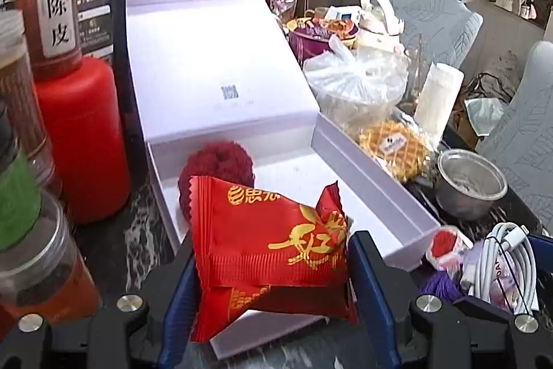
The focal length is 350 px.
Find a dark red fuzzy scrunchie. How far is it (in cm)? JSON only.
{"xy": [225, 160], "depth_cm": 35.6}
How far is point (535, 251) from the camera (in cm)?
14.6
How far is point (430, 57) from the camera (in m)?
0.754
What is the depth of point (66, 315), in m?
0.192
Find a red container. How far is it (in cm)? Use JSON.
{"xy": [78, 104], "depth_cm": 25.5}
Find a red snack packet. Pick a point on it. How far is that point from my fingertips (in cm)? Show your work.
Where the fingertips would meet: pixel (274, 237), depth ≈ 13.1 cm
Red snack packet: pixel (269, 252), depth ≈ 9.5 cm
Ahead = object depth − fingertip depth = 9.5 − 13.1 = -3.6 cm
Right of the fingertips ≈ -0.1 cm
Down from the fingertips ≈ -0.5 cm
Straight-line distance = √(ahead² + right² + down²) = √((-3.6)² + (-0.1)² + (-0.5)²) = 3.6 cm
